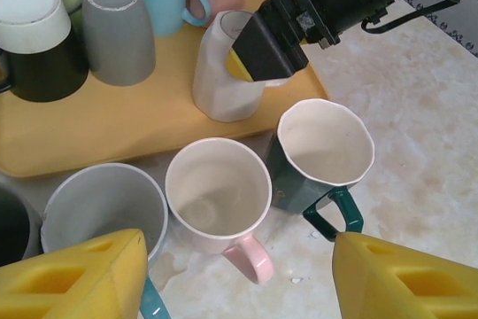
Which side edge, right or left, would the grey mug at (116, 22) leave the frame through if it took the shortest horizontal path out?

left

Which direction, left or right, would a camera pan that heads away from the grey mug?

right

